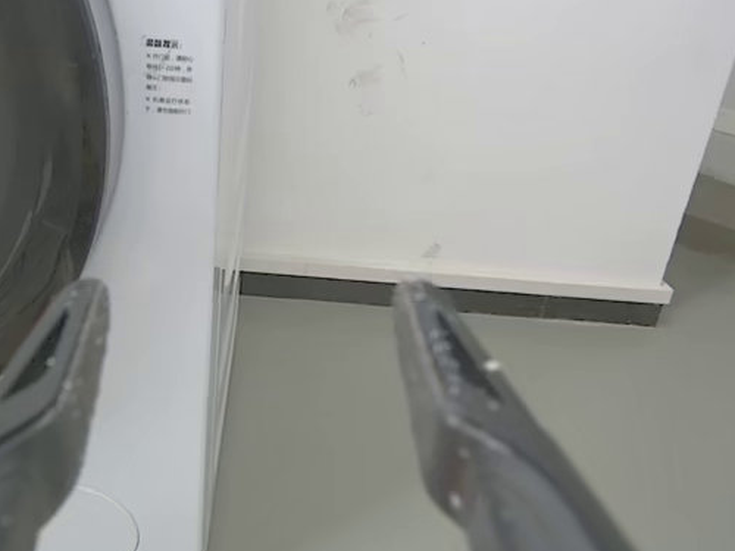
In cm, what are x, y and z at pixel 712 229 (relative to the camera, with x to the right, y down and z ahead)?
(67.3, -9.3, 157.6)

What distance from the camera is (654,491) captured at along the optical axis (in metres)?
0.908

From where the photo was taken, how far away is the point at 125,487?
0.596m

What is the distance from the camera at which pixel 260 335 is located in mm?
1091

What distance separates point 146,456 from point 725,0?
92.7cm

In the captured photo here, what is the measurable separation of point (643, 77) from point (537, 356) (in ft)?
1.375

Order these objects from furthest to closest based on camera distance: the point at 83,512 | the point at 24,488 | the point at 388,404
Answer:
1. the point at 388,404
2. the point at 83,512
3. the point at 24,488

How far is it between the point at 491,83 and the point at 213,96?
697 millimetres

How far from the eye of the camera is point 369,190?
1.142 metres

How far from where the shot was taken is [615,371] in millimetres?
1134

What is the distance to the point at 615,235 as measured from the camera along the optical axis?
47.02 inches

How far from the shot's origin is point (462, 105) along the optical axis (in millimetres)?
1082

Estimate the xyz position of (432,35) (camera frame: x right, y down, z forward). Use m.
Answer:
(0.087, -0.334, 1.035)

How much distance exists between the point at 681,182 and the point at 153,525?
901mm

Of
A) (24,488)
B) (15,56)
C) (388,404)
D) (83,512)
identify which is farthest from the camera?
(388,404)

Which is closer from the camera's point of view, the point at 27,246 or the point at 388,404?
the point at 27,246

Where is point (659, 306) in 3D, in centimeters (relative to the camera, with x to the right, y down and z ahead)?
(45.1, 4.7, 124.1)

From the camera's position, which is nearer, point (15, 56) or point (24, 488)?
point (24, 488)

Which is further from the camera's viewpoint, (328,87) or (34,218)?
(328,87)

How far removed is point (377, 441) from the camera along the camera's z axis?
916 mm

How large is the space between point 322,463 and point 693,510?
0.416 metres

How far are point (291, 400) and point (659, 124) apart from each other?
64.5 centimetres

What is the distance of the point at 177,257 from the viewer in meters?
0.494
